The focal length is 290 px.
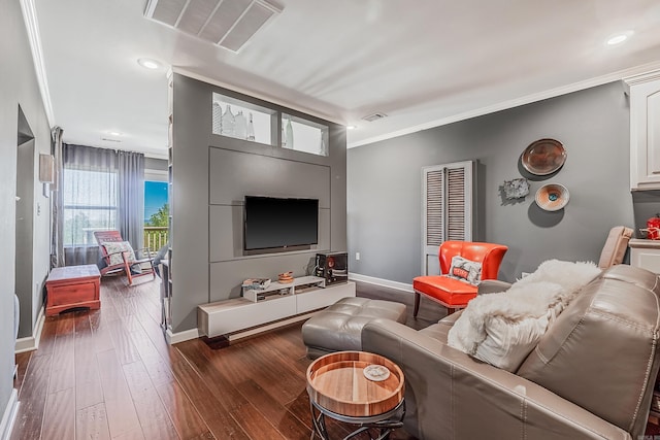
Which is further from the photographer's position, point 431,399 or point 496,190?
point 496,190

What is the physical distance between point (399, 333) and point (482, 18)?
2.24 metres

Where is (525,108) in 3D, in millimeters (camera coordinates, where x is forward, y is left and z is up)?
(3434, -2333, 1330)

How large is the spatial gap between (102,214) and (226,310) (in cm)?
482

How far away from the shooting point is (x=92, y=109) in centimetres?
382

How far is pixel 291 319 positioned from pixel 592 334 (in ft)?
9.14

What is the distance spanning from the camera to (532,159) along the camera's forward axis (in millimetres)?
3377

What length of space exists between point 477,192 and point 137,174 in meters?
6.48

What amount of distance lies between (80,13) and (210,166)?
1405 millimetres

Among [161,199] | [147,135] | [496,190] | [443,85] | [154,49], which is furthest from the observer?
[161,199]

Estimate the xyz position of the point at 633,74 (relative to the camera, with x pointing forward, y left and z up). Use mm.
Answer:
(2725, -2877, 1377)

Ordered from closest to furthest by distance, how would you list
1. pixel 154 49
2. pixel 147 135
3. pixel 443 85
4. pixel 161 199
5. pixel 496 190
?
pixel 154 49 → pixel 443 85 → pixel 496 190 → pixel 147 135 → pixel 161 199

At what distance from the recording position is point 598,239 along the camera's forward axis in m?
2.97

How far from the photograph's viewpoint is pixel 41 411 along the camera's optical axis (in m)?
1.76

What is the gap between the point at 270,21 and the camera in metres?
2.09

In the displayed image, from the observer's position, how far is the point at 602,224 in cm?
294

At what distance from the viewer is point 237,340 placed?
9.11ft

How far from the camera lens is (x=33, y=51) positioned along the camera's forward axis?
2.37 metres

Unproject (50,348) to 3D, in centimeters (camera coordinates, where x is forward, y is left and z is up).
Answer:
(257, 250, -115)

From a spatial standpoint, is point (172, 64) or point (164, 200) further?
point (164, 200)

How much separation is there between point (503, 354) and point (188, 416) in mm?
1760

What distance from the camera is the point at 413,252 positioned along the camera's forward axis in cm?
451

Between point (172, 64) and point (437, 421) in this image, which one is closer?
point (437, 421)
